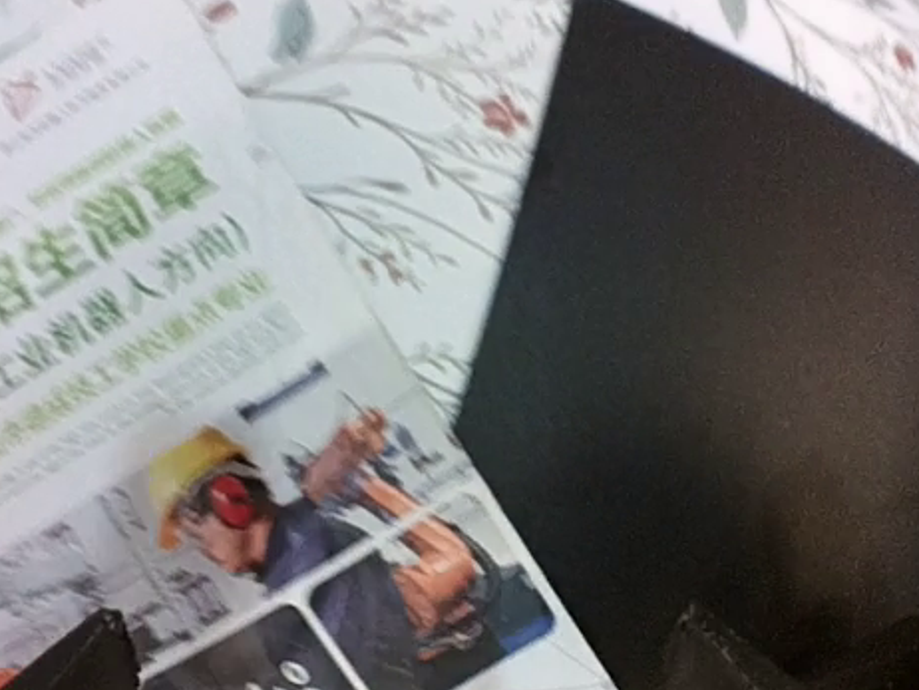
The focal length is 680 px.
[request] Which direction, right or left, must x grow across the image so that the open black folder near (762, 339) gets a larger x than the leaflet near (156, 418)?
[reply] Right
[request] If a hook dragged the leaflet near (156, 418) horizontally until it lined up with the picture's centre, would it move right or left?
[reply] Right
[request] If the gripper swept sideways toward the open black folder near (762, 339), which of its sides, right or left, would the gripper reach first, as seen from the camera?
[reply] Left
